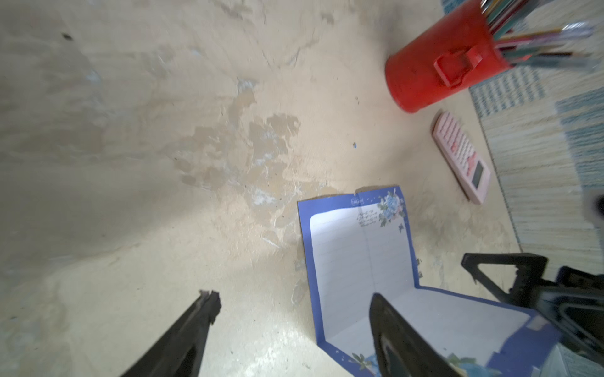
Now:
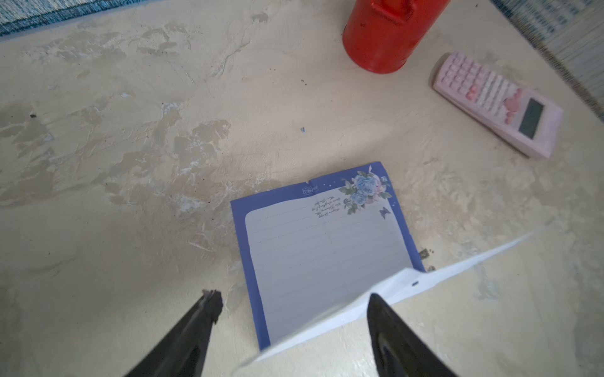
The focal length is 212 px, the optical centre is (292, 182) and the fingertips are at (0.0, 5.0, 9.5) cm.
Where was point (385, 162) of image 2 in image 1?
[402, 187]
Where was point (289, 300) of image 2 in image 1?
[338, 296]
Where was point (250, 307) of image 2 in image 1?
[310, 302]
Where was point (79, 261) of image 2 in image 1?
[144, 247]
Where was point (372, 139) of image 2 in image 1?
[397, 166]
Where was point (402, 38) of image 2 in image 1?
[436, 94]
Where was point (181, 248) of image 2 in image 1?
[255, 243]
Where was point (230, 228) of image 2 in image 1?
[297, 228]
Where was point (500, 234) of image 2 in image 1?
[453, 252]
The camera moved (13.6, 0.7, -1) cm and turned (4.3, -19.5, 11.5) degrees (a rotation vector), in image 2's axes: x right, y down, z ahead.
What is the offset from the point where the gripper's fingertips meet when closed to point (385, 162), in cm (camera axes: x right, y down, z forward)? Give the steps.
Match in image 1: (402, 187)
Lens distortion: small
With the camera's turn undone = (402, 187) rotated by (-4.3, 19.5, -11.5) degrees = (518, 169)
Parallax in x = 518 − 385 = 133 px
Pixels from centre = 518 − 292 = 226 px
Depth = (focal length × move right − pixels from centre × move ahead) ÷ parallax = (212 × 13.6 − 226 × (-1)) ÷ 133 = (2883.2 − (-226)) ÷ 133 = 3109.2 ÷ 133 = 23.4 cm
Right of the camera = (x − centre x) × depth ÷ focal length = (385 − 292) × 23.4 ÷ 212 = 10.3 cm
Down from the camera = (y − centre y) × depth ÷ focal length = (162 − 182) × 23.4 ÷ 212 = -2.2 cm
From the fingertips = (right, down, depth) − fingertips = (10.3, -2.2, 23.4) − (0.0, 5.0, 9.5) = (10.3, -7.2, 13.9) cm
If I closed now, would that point be between the fingertips? no
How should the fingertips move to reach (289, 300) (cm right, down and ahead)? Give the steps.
Match in image 1: (338, 296)
Lens distortion: small
With the camera's turn undone = (338, 296) rotated by (-4.3, 19.5, -11.5) degrees = (458, 318)
Parallax in x = 458 − 289 = 169 px
Pixels from centre = 458 − 292 = 166 px
Depth = (focal length × move right − pixels from centre × move ahead) ÷ parallax = (212 × 13.6 − 166 × (-1)) ÷ 169 = (2883.2 − (-166)) ÷ 169 = 3049.2 ÷ 169 = 18.0 cm
Right of the camera ≈ -0.2 cm
Down from the camera ≈ 9.4 cm
From the fingertips = (right, down, depth) − fingertips = (-0.2, 9.4, 18.0) − (0.0, 5.0, 9.5) = (-0.2, 4.4, 8.5) cm
If I closed now, would that point be between the fingertips? no
